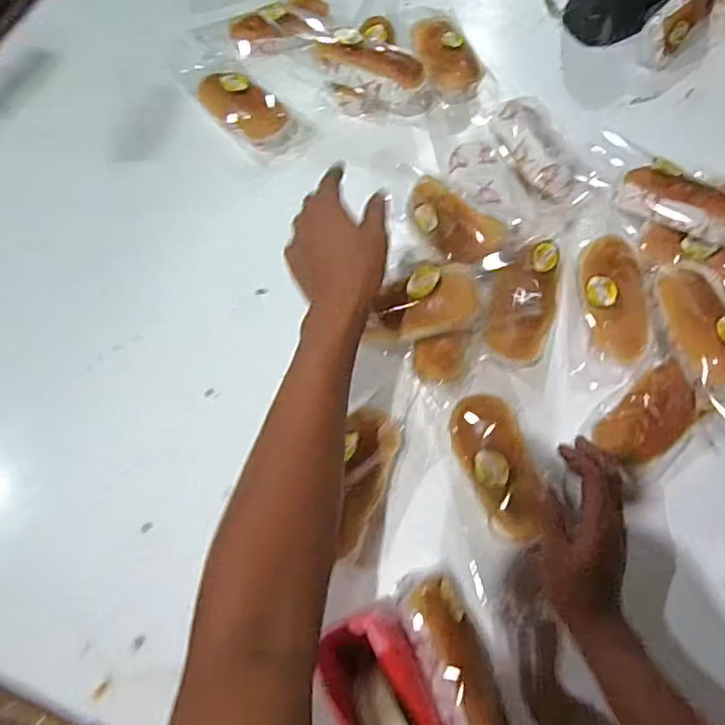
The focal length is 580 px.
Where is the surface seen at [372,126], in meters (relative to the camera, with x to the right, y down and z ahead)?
(0.012, -0.308, 0.753)

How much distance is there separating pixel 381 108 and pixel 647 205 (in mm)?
358

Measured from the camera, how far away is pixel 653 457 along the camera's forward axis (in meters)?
0.560

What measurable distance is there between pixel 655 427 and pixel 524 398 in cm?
12.6

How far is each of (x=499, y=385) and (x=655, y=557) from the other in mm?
213

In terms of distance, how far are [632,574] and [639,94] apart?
63.2cm

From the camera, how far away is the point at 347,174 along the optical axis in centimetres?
70.8

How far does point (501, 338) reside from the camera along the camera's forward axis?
601 mm

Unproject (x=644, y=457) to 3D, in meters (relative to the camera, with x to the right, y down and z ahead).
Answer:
(0.273, 0.092, 0.560)

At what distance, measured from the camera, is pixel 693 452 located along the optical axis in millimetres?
564

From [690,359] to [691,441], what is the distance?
84 mm

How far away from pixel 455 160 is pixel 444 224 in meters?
0.123

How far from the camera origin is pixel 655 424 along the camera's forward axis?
56.4 centimetres

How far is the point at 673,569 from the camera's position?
1.743 ft

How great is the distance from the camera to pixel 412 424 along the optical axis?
590 millimetres

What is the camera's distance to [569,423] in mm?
574

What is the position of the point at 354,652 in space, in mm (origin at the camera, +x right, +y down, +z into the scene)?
(-6, 216, 431)

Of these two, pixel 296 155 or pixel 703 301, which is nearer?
pixel 703 301

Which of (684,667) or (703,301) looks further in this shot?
(703,301)

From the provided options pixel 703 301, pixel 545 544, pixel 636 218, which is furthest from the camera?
pixel 636 218

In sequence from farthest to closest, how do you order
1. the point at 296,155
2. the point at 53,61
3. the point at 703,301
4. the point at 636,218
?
the point at 53,61 > the point at 296,155 > the point at 636,218 > the point at 703,301

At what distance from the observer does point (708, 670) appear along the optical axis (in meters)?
0.501

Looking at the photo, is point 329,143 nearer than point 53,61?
Yes
